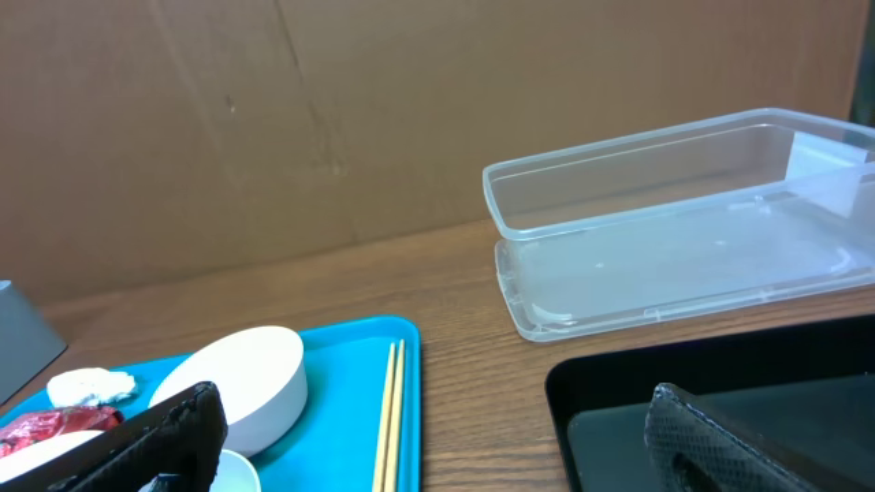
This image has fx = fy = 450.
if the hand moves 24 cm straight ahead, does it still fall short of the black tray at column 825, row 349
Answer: no
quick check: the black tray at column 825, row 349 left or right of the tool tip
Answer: right
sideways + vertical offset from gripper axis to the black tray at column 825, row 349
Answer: right by 24.7 cm, down by 10.5 cm
